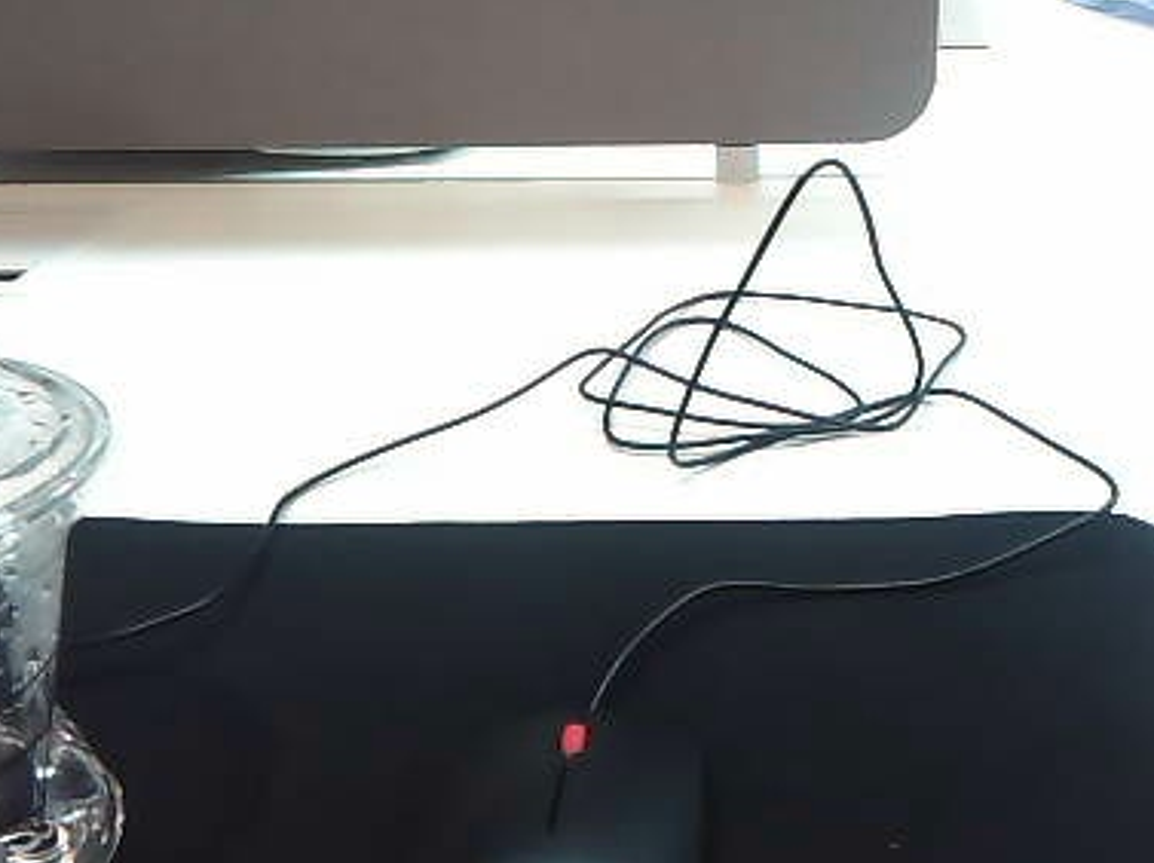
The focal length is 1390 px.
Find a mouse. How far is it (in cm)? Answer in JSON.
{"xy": [580, 803], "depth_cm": 28.5}
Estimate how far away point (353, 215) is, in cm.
69.7
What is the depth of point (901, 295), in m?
0.587
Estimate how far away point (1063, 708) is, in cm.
34.7
